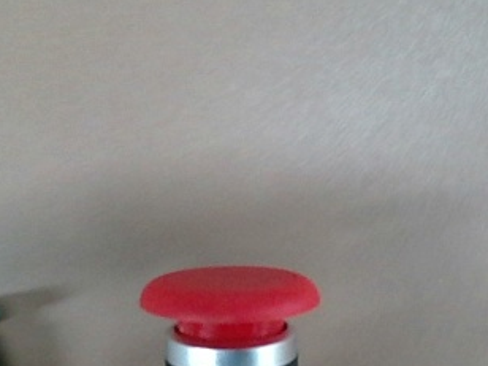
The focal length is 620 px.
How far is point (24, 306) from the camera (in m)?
0.210
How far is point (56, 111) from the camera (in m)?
0.197
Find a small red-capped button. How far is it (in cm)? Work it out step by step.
Position in the image: (225, 308)
Edges: (143, 307), (312, 307)
Apparent span = 312 - 143 = 169 px
True span ~ 3.7 cm
Distance from the camera = focal length * true span / apparent span = 620 * 3.7 / 169 = 13.6 cm
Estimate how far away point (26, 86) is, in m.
0.196
